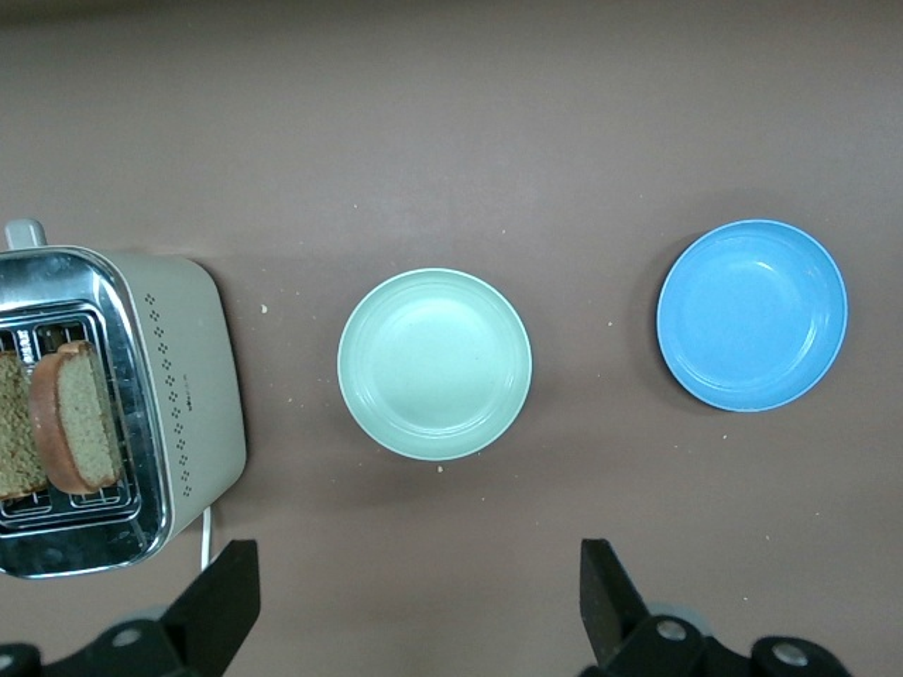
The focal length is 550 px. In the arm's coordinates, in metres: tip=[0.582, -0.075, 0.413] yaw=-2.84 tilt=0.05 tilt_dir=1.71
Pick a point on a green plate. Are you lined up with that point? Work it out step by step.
Green plate: at (433, 349)
Where the gripper would land: (449, 351)
Gap right in the picture ~ -0.016 m
Gap up in the picture ~ 0.003 m
Picture right, in the arm's axes = (cos(yaw), sin(yaw)) = (cos(-2.84), sin(-2.84)) = (-0.955, -0.297)
Picture up, in the arm's axes = (-sin(yaw), cos(yaw)) = (0.297, -0.955)
Move = gap right * picture right + gap up * picture up = -0.016 * (-0.955, -0.297) + 0.003 * (0.297, -0.955) = (0.016, 0.002) m
Target = tip + move = (0.582, -0.075) + (0.016, 0.002) = (0.598, -0.073) m
Length of the move = sqrt(0.016**2 + 0.002**2) = 0.016 m
Lined up (within 0.02 m)? 0.016 < 0.02, so yes
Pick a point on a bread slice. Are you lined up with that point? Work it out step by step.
Bread slice: at (71, 408)
Where the gripper would land: (449, 351)
Gap right in the picture ~ -0.255 m
Gap up in the picture ~ -0.005 m
Picture right, in the arm's axes = (cos(yaw), sin(yaw)) = (cos(-2.84), sin(-2.84)) = (-0.955, -0.297)
Picture up, in the arm's axes = (-sin(yaw), cos(yaw)) = (0.297, -0.955)
Move = gap right * picture right + gap up * picture up = -0.255 * (-0.955, -0.297) + (-0.005) * (0.297, -0.955) = (0.242, 0.081) m
Target = tip + move = (0.582, -0.075) + (0.242, 0.081) = (0.824, 0.006) m
Length of the move = sqrt(0.242**2 + 0.081**2) = 0.255 m
Lined up (within 0.02 m)? 0.255 >= 0.02, so no
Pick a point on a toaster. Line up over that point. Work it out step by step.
Toaster: at (148, 310)
Where the gripper would land: (449, 351)
Gap right in the picture ~ -0.231 m
Gap up in the picture ~ 0.058 m
Picture right, in the arm's axes = (cos(yaw), sin(yaw)) = (cos(-2.84), sin(-2.84)) = (-0.955, -0.297)
Picture up, in the arm's axes = (-sin(yaw), cos(yaw)) = (0.297, -0.955)
Move = gap right * picture right + gap up * picture up = -0.231 * (-0.955, -0.297) + 0.058 * (0.297, -0.955) = (0.238, 0.013) m
Target = tip + move = (0.582, -0.075) + (0.238, 0.013) = (0.820, -0.062) m
Length of the move = sqrt(0.238**2 + 0.013**2) = 0.238 m
Lined up already (within 0.02 m)? 0.238 >= 0.02, so no
